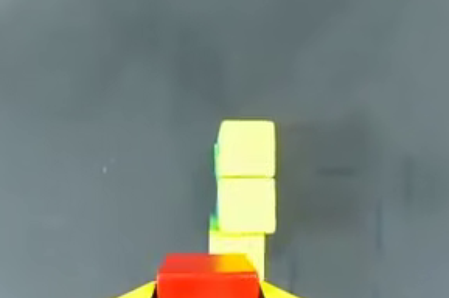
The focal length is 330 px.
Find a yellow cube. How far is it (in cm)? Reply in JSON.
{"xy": [246, 140], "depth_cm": 18.0}
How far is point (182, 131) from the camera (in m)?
0.268
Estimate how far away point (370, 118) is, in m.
0.273
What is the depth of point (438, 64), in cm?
27.8
